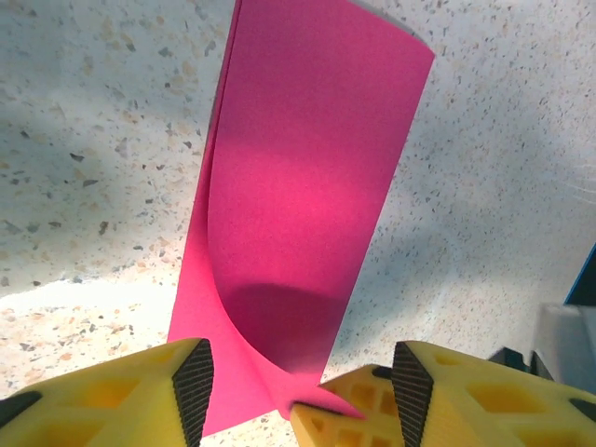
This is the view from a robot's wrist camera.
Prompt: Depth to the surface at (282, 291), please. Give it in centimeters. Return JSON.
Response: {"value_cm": 16.3}

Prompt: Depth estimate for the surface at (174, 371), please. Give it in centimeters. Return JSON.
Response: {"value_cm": 7.1}

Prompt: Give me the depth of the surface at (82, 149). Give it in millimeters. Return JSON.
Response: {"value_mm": 97}

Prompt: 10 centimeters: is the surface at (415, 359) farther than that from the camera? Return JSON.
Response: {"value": false}

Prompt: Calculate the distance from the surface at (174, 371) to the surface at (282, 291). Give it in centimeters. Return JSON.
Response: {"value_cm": 9.3}

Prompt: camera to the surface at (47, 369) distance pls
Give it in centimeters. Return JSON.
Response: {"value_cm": 11.2}

